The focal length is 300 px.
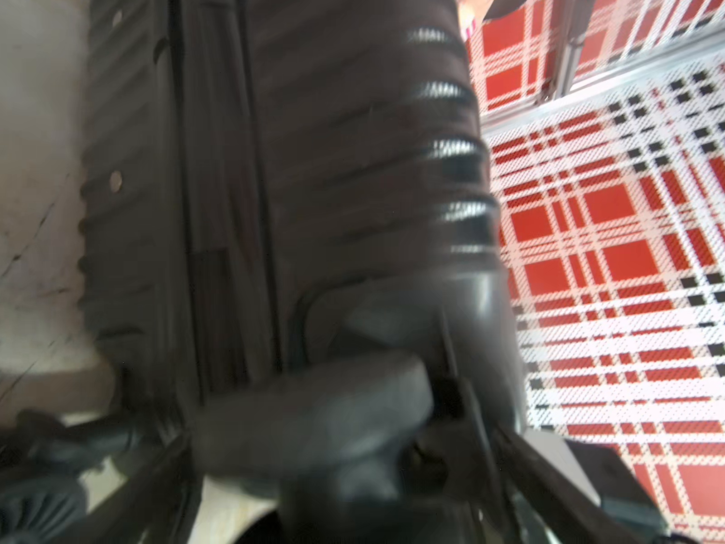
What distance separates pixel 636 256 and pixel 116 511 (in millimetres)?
786

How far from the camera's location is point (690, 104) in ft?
2.01

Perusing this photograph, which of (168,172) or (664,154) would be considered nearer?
(168,172)

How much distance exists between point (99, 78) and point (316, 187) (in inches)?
7.39

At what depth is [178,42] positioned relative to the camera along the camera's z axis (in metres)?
0.15

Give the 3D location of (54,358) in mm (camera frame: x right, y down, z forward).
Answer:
(-162, 43, 151)

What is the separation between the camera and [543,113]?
70.1 centimetres

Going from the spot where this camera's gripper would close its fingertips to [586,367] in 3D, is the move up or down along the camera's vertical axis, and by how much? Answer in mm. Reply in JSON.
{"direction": "down", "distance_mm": 118}

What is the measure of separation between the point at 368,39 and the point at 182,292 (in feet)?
0.41

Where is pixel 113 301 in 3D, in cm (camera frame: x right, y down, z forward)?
(-13.1, 1.4, 15.3)

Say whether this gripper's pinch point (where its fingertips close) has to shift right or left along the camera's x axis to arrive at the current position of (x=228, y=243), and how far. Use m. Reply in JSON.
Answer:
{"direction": "left", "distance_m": 0.051}

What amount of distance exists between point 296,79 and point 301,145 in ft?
0.09

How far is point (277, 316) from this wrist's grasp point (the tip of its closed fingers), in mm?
47

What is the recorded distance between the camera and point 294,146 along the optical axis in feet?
0.40

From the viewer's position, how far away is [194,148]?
0.446ft

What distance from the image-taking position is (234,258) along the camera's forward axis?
0.12 meters

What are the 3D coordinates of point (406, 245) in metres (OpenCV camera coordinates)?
(0.014, -0.008, 0.100)

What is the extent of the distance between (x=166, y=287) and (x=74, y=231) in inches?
3.58

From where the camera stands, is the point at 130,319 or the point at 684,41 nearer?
the point at 130,319

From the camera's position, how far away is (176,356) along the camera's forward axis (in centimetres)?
13.1

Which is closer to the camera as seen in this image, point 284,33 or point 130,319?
point 284,33

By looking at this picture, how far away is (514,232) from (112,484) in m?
0.74

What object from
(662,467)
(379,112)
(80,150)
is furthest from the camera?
(662,467)

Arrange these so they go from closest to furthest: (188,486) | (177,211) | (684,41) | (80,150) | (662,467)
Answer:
(188,486)
(177,211)
(80,150)
(662,467)
(684,41)

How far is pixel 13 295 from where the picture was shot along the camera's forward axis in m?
0.14

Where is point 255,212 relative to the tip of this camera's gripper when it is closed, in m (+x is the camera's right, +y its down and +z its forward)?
(-0.038, -0.072, 0.027)

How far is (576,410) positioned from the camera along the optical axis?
59.4 cm
